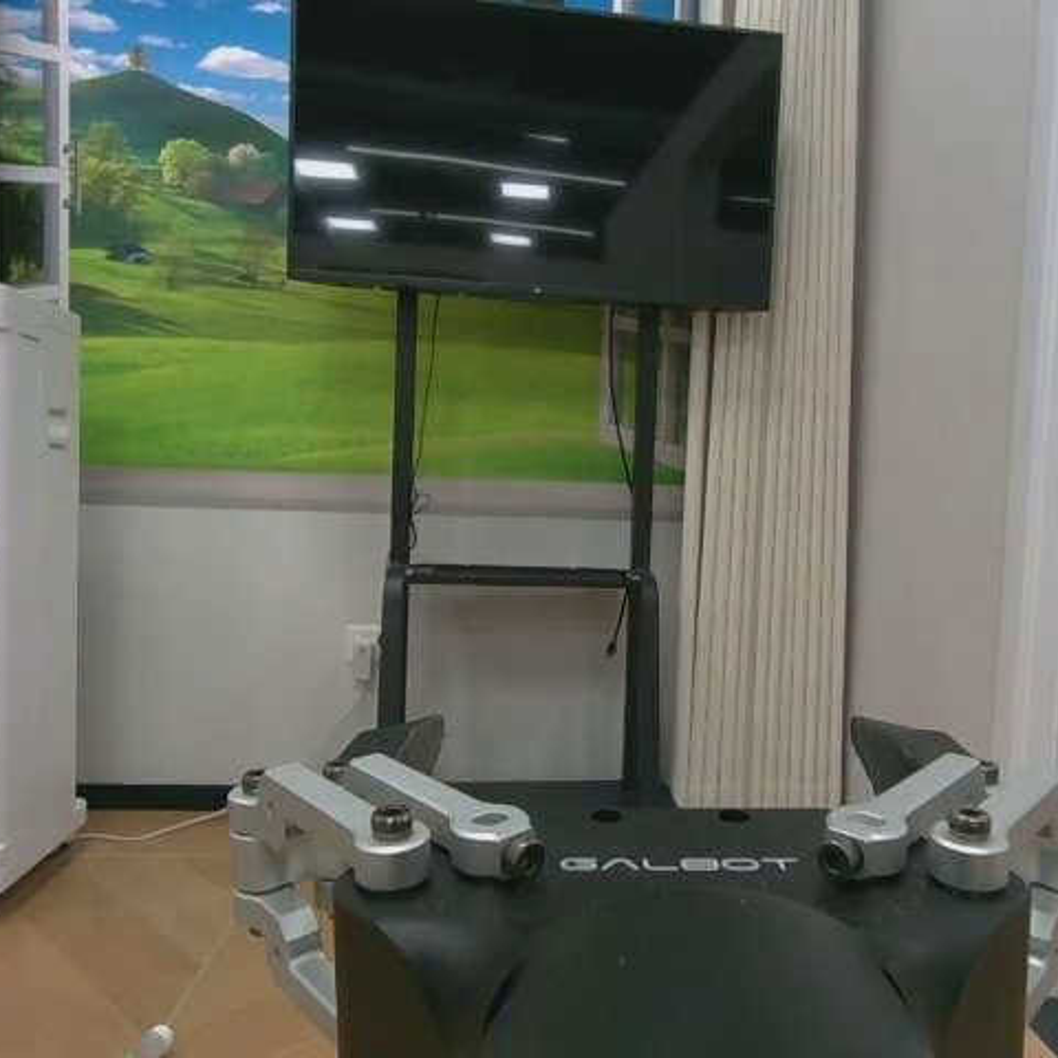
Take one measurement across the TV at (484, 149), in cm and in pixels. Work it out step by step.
Actual span ≈ 94.1 cm
Edge pixels: (291, 138), (773, 166)
Apparent span = √((773 - 291)² + (166 - 138)²) = 483 px
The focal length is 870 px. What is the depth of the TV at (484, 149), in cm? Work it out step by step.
Distance from the camera = focal length · actual span / apparent span = 870 · 94.1 / 483 = 169.5 cm
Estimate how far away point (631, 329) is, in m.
1.976
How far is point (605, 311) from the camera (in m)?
1.951
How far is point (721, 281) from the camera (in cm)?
176.3
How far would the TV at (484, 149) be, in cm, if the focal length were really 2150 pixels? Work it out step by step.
Distance from the camera = focal length · actual span / apparent span = 2150 · 94.1 / 483 = 418.9 cm
